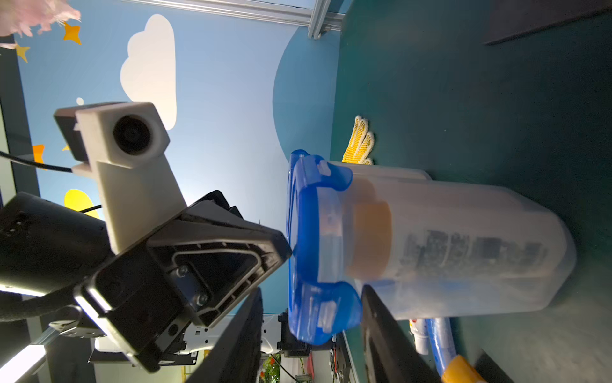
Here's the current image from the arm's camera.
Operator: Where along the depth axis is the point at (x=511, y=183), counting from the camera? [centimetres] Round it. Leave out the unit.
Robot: 14
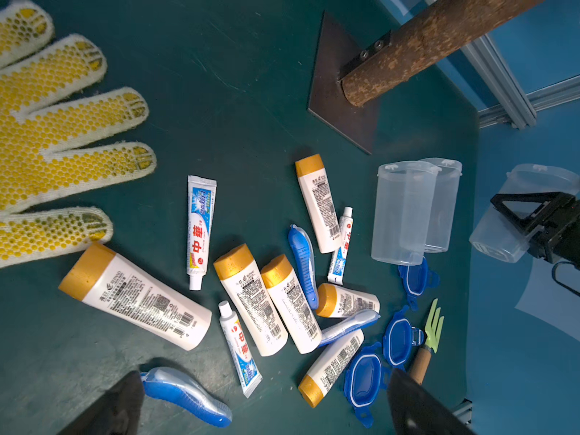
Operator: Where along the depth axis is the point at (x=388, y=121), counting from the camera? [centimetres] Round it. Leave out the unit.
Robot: 45
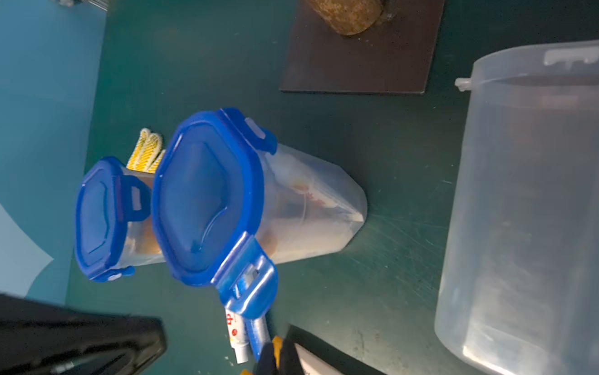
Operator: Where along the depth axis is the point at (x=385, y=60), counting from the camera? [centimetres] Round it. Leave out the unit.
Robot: 26
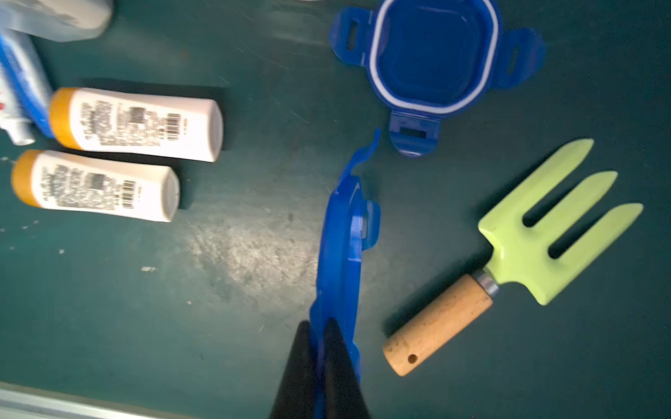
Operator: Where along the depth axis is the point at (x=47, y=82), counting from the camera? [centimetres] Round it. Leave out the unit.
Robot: 18
